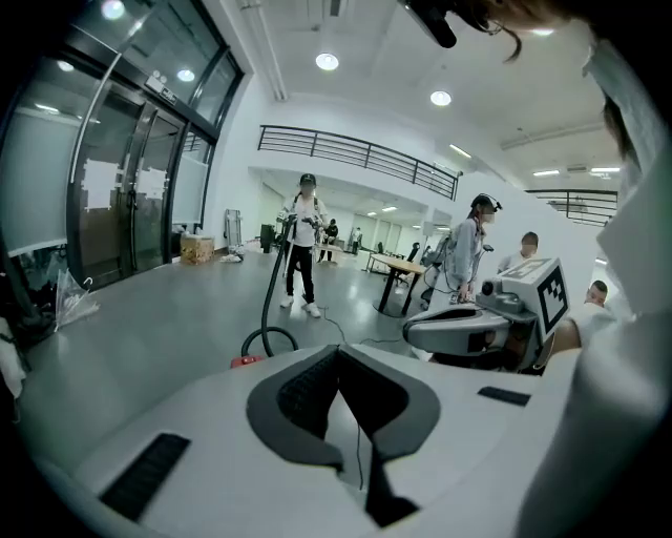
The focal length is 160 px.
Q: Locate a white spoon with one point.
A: White spoon not visible.
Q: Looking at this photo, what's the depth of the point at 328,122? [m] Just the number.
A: 3.64
